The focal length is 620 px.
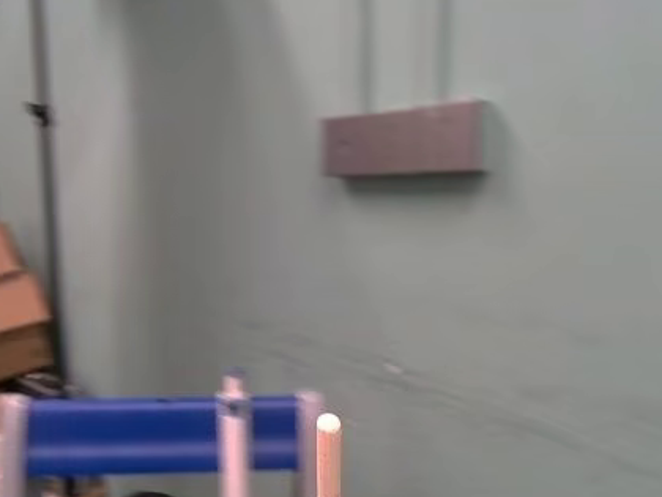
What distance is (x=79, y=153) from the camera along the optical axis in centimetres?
165.4

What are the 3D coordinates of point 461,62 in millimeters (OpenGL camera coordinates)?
(163, 235, -821)

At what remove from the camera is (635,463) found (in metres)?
0.702

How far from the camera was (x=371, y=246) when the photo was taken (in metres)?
0.954

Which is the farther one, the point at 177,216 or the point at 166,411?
the point at 177,216

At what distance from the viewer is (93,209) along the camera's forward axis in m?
1.623

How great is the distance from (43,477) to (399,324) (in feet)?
1.780

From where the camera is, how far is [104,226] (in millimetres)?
1586

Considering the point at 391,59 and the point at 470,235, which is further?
the point at 391,59

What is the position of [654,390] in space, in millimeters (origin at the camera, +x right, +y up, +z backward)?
(351, -155, -686)

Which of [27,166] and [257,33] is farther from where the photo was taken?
[27,166]

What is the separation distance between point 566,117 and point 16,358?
165.1 centimetres

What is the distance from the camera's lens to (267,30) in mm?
1075

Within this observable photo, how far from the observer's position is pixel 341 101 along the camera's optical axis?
38.18 inches

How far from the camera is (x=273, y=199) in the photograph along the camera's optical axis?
110.5 centimetres

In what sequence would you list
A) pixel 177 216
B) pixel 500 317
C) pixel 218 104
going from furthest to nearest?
1. pixel 177 216
2. pixel 218 104
3. pixel 500 317

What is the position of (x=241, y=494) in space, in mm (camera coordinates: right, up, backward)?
(-80, -221, -537)

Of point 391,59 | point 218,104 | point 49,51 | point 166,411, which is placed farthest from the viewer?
point 49,51

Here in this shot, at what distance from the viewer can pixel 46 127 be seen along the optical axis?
3.627 ft

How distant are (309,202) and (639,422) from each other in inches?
22.68

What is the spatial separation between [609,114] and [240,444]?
0.523 metres

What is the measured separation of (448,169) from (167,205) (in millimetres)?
747

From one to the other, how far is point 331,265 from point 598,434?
46.3cm
